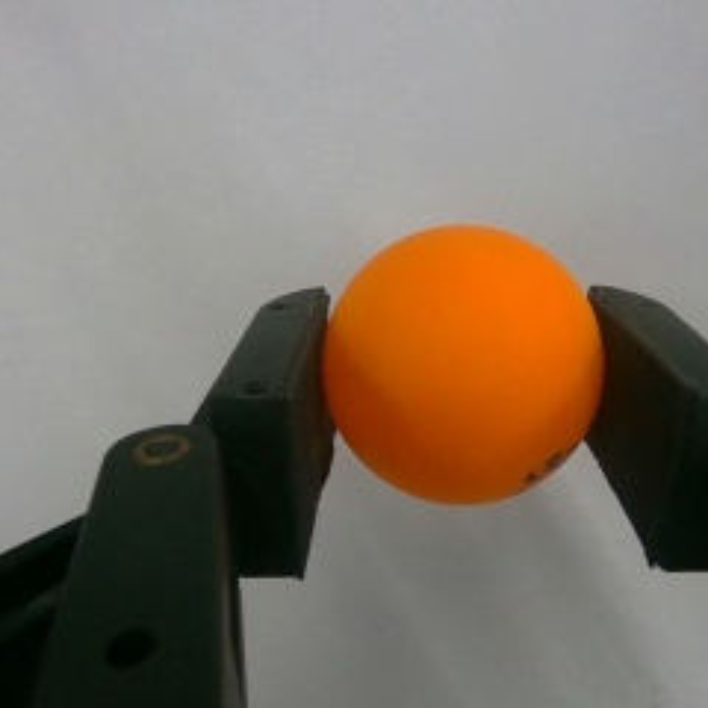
To pick up the orange ball, how wide is it across? A rough figure will do.
4 centimeters
